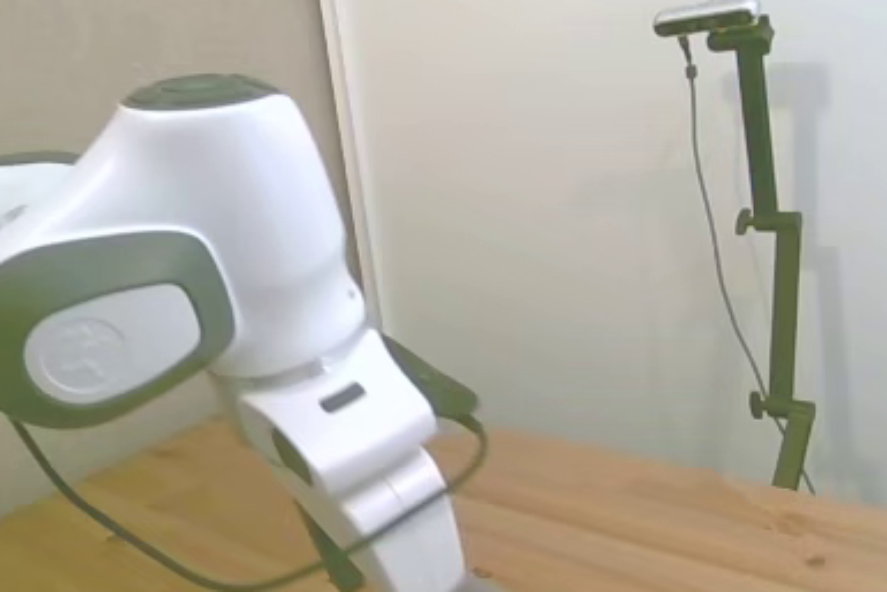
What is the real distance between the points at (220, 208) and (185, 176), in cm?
2.0
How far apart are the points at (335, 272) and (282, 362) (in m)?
0.050
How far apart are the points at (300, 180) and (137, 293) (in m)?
0.089
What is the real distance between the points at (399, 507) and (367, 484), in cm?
1.9
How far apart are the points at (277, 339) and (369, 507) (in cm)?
9.0
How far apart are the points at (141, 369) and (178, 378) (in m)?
0.021
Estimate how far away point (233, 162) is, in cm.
38.9
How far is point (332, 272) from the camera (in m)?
0.440
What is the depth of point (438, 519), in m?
0.438
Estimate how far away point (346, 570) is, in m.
0.602
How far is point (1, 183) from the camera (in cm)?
44.6
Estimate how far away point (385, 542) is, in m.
0.424
